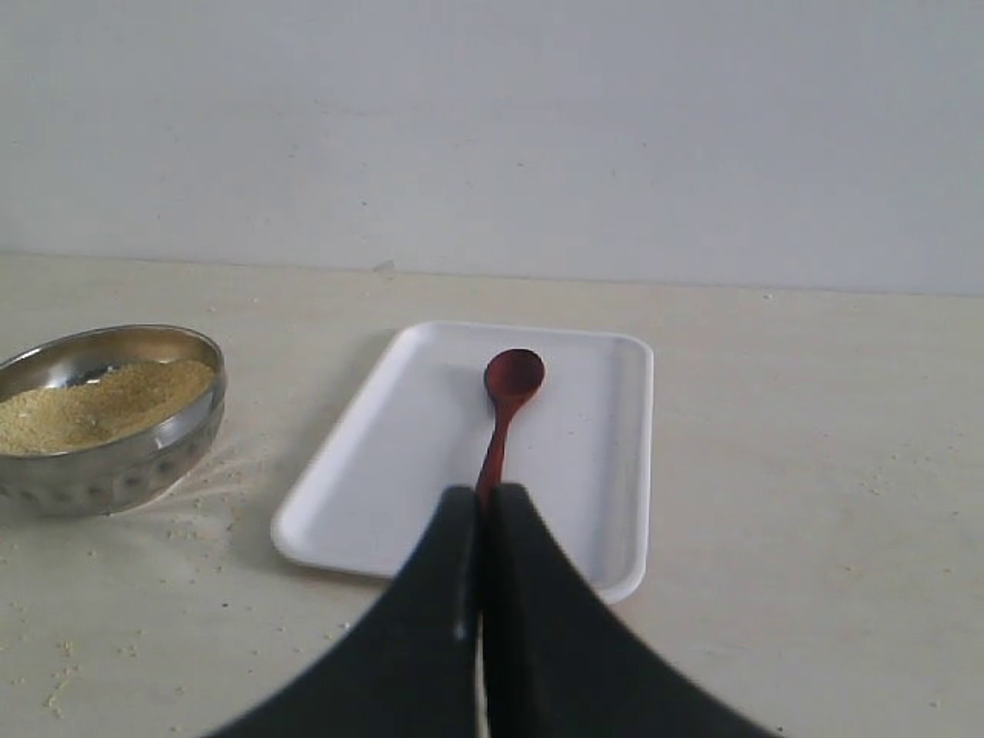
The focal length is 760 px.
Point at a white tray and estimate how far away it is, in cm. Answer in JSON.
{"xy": [411, 437], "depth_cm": 48.7}
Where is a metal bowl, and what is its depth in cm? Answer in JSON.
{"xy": [111, 477], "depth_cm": 38.8}
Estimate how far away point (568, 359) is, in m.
0.571
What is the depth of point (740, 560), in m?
0.390
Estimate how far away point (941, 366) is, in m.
0.553
